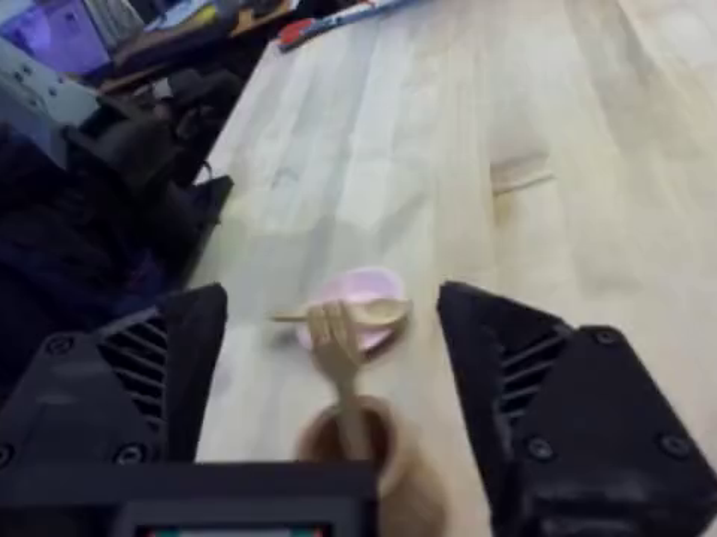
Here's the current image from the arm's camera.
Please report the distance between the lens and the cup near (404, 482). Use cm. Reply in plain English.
In camera coordinates, the cup near (404, 482) has a depth of 24.2cm.
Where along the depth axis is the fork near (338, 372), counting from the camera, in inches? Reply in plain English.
In this image, the depth of the fork near (338, 372) is roughly 10.0in.
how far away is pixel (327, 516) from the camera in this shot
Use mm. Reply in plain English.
Pixel (327, 516) lies at roughly 96mm from the camera.
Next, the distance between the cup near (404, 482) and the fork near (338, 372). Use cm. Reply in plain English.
The cup near (404, 482) and the fork near (338, 372) are 5.6cm apart.
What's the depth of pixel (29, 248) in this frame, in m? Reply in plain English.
The range from the camera to pixel (29, 248) is 1.254m.
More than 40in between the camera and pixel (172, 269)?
No
